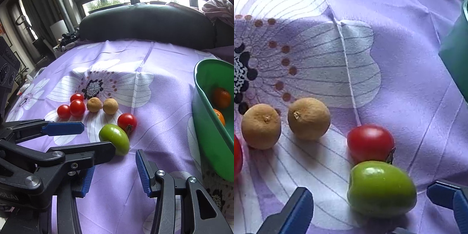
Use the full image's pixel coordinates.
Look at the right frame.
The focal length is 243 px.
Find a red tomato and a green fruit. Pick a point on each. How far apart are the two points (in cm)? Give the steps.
Red tomato: pixel (370, 143), depth ≈ 15.0 cm
Green fruit: pixel (381, 188), depth ≈ 12.8 cm
Gap across the image ≈ 2.5 cm
Depth gap = 15.0 − 12.8 = 2.2 cm
Total distance = √(gap across the image² + depth gap²) = √(2.5² + 2.2²) = 3.3 cm
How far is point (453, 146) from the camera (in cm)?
17.1
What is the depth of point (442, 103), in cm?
18.8
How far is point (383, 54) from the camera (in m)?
0.19
